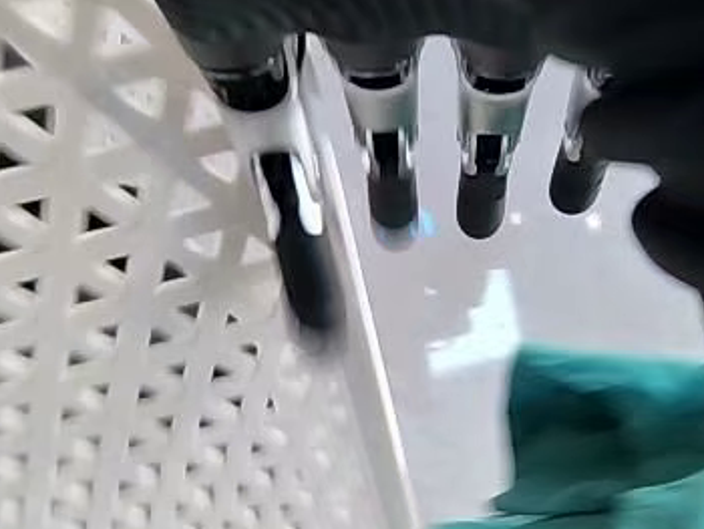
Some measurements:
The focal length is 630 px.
1. Tell me: the spot at pixel (157,445) or the spot at pixel (171,296), which is nearer the camera?
Options: the spot at pixel (157,445) | the spot at pixel (171,296)
the spot at pixel (171,296)
2. Please identify which of the spot at pixel (318,441) and the spot at pixel (236,111) is nearest the camera.
Options: the spot at pixel (236,111) | the spot at pixel (318,441)
the spot at pixel (236,111)
3. Estimate how far from the lens the spot at pixel (188,445) is.
Options: 16.0 inches | 7.5 inches
7.5 inches
